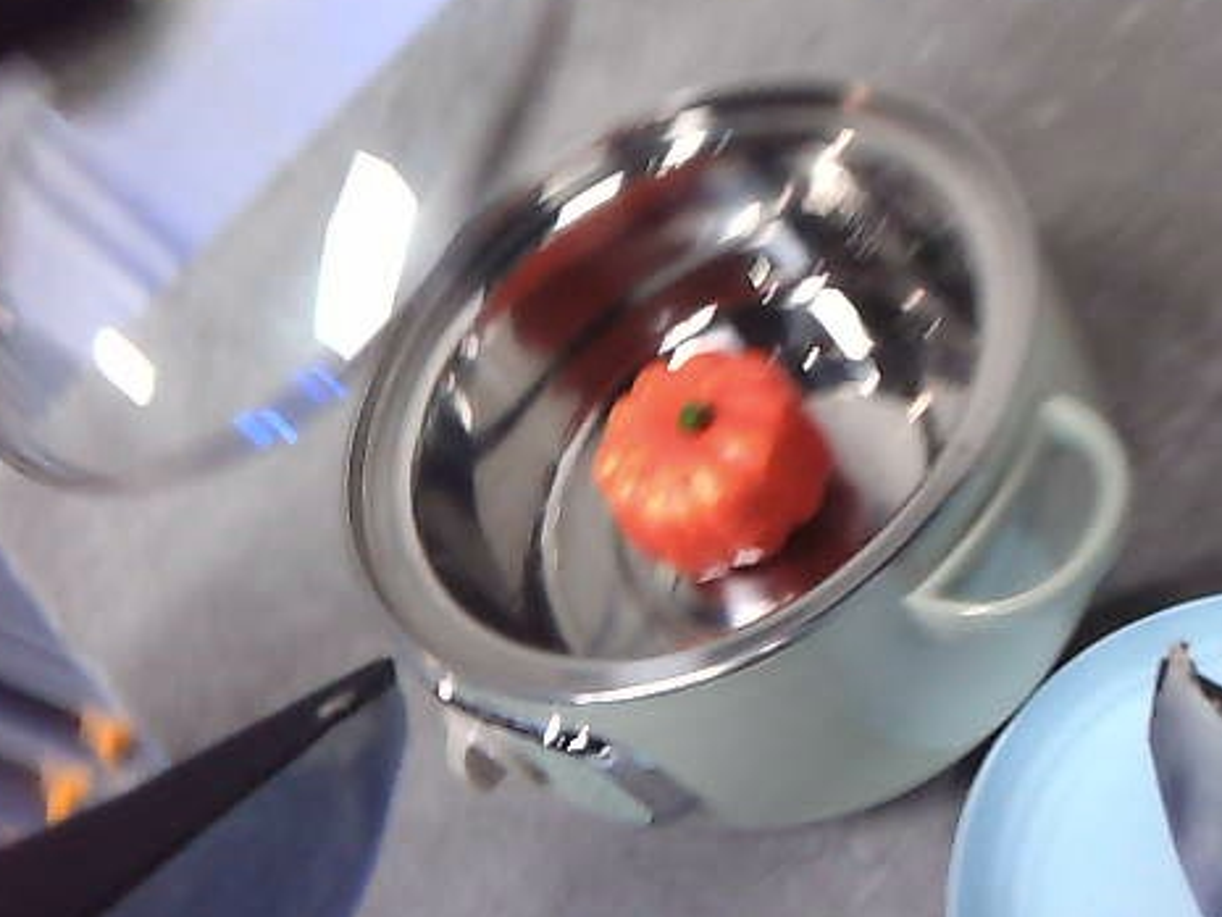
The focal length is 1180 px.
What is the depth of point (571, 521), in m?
0.46
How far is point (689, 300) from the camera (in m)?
0.48
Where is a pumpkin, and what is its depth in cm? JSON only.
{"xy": [716, 455], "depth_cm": 38.8}
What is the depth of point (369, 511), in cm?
39.3
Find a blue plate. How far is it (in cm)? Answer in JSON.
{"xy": [1076, 860], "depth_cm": 37.3}
